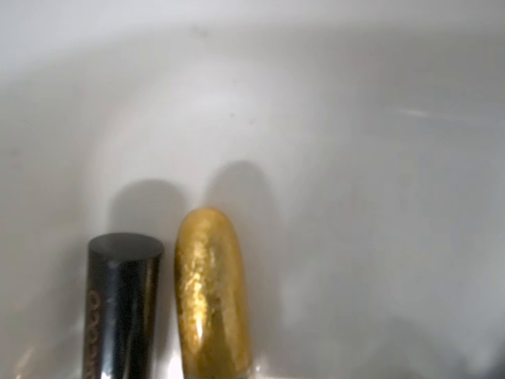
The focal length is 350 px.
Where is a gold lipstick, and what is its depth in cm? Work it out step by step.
Location: (211, 299)
Endpoints: (181, 353), (251, 346)
Size in pixels = sqrt((251 - 181)**2 + (353 - 346)**2) = 70 px
Actual size ~ 1.8 cm
Distance = focal length * actual size / size in pixels = 350 * 1.8 / 70 = 9.0 cm
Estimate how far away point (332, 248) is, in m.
0.09
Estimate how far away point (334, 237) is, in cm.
8.9
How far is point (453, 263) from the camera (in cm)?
8.5
